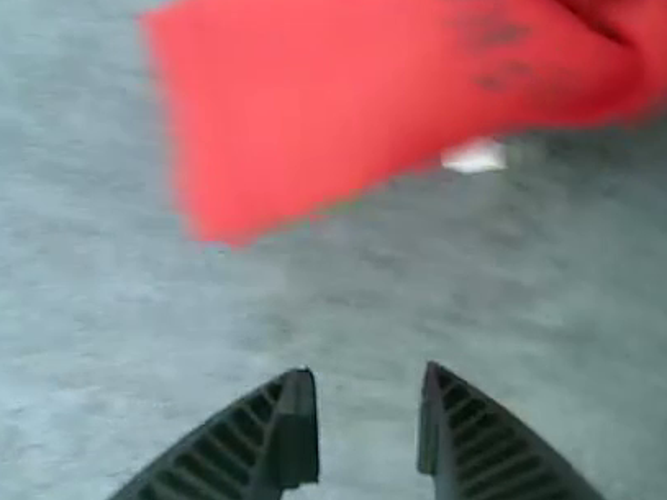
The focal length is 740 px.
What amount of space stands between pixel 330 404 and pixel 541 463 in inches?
6.05

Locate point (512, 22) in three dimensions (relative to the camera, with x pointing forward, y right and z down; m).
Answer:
(0.190, 0.046, -0.058)

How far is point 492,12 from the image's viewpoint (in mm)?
190

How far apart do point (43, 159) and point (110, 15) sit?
5.2 cm

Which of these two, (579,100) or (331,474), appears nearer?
(579,100)

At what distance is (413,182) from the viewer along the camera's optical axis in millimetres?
242

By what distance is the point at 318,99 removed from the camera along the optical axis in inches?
7.59

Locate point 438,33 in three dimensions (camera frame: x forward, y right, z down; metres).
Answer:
(0.190, 0.027, -0.055)

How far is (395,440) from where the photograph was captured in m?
0.25

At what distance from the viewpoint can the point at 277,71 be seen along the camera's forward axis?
0.657 feet

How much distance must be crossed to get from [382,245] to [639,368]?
95 millimetres

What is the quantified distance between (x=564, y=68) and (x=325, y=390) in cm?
12.9

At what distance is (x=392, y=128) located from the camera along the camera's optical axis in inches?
7.43

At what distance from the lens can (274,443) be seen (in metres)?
0.12

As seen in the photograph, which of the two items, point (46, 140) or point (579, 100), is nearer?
point (579, 100)

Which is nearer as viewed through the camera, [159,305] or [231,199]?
[231,199]

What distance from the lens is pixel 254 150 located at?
0.19m

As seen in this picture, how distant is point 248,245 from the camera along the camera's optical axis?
24.8 cm

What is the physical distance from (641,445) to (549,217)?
8.4 centimetres

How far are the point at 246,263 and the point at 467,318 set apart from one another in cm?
7.7

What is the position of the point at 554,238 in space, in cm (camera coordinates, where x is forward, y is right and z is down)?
(24.0, 7.3, -0.4)
